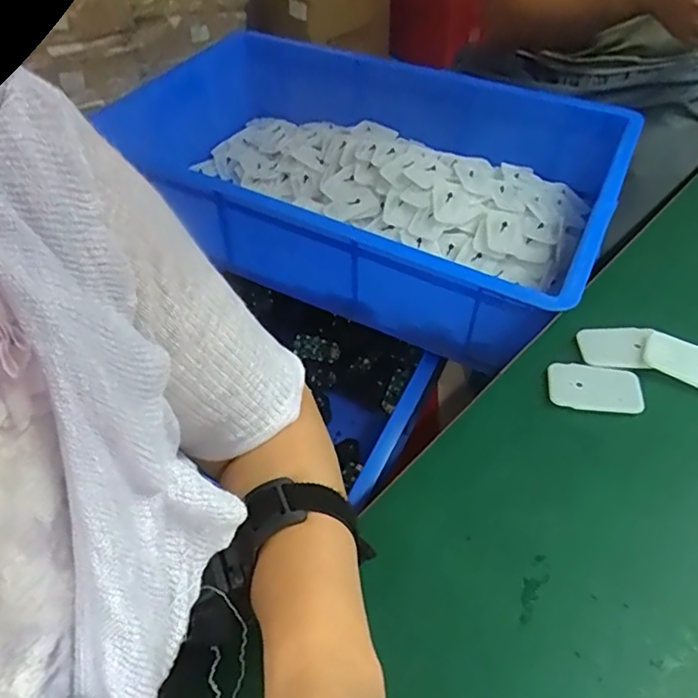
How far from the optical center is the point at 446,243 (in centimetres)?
68.4

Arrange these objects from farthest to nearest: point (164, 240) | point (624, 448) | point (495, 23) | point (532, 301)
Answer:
point (495, 23), point (532, 301), point (624, 448), point (164, 240)

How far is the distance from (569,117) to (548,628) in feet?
1.951

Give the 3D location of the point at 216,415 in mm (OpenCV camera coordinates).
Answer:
(-71, 35, 299)

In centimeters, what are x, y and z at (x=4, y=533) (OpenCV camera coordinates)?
(-11.2, 6.0, 18.2)

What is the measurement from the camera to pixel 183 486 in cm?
22.3

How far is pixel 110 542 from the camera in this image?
0.192 m

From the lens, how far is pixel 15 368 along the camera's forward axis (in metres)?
0.177

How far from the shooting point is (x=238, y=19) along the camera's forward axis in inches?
69.05

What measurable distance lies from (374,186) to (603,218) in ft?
0.907

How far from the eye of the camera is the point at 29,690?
18.2 centimetres

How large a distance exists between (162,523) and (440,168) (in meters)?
0.610

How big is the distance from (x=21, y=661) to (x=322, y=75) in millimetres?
872

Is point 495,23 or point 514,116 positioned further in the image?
point 495,23

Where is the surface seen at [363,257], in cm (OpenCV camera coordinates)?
(1.6, -9.6, 59.2)

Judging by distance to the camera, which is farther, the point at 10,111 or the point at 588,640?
the point at 588,640

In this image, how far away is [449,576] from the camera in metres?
0.365

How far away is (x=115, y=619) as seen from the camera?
0.192m

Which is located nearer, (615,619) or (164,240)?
(164,240)

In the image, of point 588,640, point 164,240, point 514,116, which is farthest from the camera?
point 514,116

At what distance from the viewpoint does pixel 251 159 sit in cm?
83.9

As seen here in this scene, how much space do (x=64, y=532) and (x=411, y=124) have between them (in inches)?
30.54

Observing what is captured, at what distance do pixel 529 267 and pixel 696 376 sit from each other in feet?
0.836
